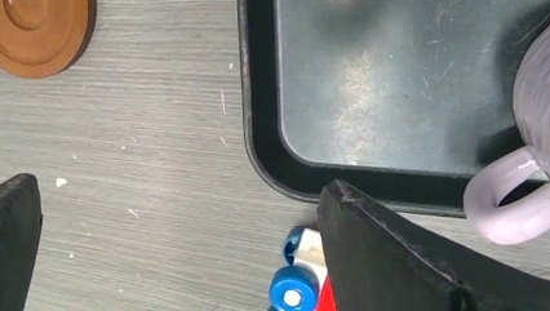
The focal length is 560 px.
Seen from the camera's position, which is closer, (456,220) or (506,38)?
(506,38)

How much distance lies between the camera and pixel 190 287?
41.2 centimetres

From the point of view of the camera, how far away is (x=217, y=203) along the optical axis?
0.38 meters

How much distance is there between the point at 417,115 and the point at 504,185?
58 millimetres

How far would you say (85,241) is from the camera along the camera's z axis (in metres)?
0.43

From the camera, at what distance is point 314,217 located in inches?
14.42

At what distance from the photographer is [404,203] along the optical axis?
0.32 m

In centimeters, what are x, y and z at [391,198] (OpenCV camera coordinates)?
(6.3, 2.3, 32.7)

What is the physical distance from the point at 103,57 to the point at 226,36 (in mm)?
92

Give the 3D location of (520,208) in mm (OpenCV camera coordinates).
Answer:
(102, 22, 254)

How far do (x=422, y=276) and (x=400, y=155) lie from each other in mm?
251

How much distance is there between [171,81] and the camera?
363 millimetres

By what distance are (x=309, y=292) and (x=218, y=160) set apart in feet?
0.35

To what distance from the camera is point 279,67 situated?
0.34 metres

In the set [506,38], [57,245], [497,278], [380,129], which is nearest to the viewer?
[497,278]

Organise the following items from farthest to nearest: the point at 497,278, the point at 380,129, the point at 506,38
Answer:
the point at 380,129 → the point at 506,38 → the point at 497,278

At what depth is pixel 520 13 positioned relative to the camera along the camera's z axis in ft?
0.97

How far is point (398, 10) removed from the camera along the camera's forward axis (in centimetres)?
31.1

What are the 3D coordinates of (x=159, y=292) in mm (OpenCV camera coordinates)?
(-88, 104, 422)

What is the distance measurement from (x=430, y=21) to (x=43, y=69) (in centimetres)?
25.4

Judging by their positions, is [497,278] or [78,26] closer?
[497,278]

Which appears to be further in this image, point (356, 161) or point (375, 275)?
point (356, 161)

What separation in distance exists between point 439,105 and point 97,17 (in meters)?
0.22
